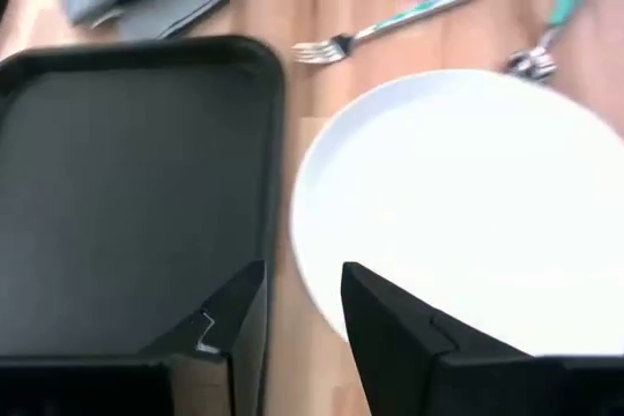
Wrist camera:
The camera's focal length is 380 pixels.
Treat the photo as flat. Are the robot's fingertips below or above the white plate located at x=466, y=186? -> below
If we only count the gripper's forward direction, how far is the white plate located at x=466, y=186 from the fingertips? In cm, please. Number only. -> 20.2
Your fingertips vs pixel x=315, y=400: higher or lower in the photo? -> higher
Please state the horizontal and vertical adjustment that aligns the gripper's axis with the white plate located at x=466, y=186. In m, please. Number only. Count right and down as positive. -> +0.151, +0.030
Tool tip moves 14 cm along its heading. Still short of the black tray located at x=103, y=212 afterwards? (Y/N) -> Y
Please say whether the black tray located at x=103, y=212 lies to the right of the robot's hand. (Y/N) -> N
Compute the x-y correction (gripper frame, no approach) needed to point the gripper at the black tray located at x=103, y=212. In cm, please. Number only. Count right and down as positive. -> -17.0, +6.6
